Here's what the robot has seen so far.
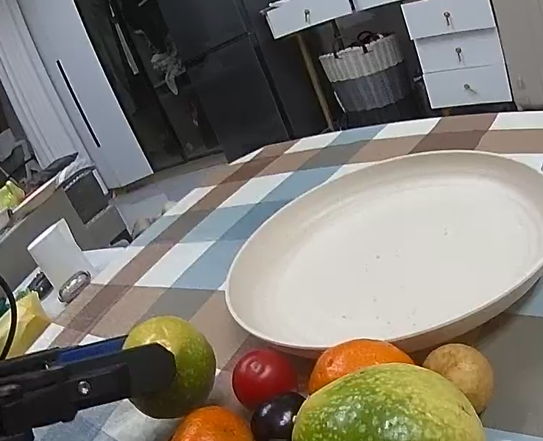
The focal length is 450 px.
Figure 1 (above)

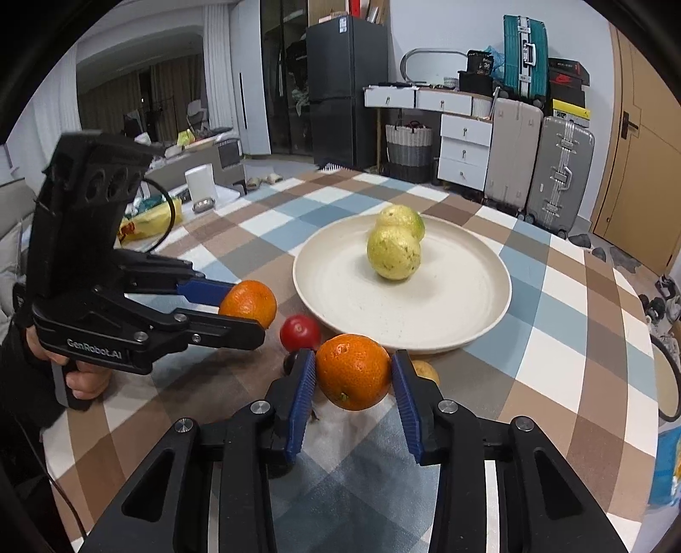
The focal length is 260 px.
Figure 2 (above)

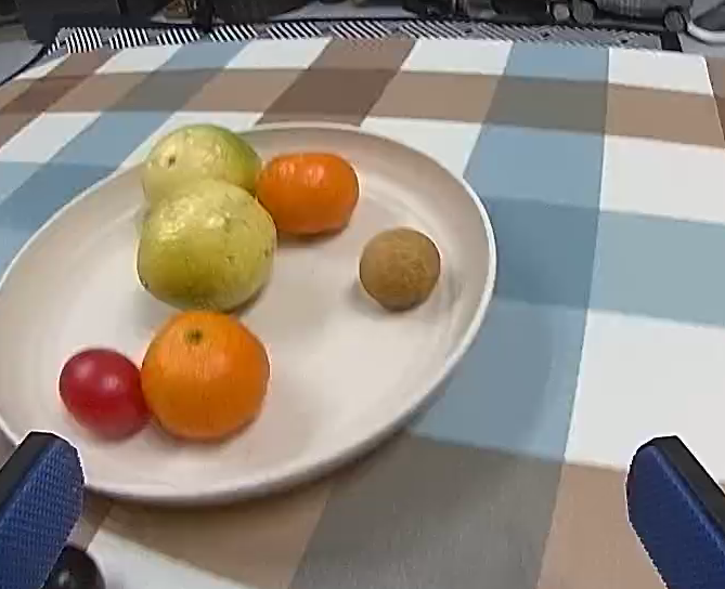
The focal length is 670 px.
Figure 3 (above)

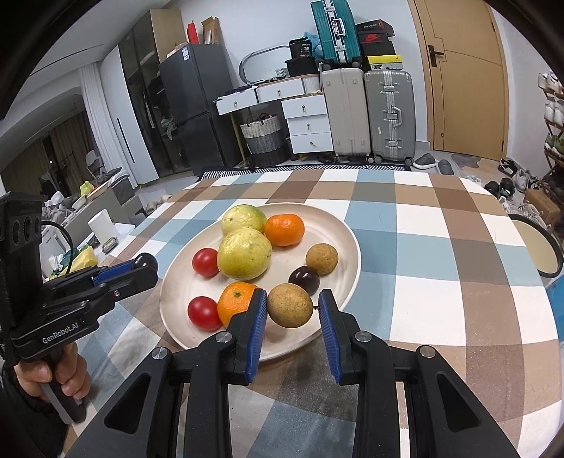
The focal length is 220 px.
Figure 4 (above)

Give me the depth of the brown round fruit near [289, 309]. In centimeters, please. 11.6
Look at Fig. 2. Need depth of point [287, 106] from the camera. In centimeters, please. 246.4
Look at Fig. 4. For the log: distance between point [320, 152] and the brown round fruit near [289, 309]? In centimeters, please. 196.8
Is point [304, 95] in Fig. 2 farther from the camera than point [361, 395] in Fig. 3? Yes.
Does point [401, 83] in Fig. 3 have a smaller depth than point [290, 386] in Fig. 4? No.
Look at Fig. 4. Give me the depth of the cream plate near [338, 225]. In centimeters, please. 22.0
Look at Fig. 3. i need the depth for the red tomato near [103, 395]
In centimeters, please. 20.4
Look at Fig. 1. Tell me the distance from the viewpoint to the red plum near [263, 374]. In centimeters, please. 18.5
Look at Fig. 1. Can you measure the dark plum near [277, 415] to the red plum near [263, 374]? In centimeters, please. 2.1
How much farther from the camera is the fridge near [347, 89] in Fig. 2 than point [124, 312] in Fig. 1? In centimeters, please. 131.9
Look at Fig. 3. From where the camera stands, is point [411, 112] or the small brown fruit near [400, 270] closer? small brown fruit near [400, 270]
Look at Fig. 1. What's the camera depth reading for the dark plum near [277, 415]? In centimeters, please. 16.9
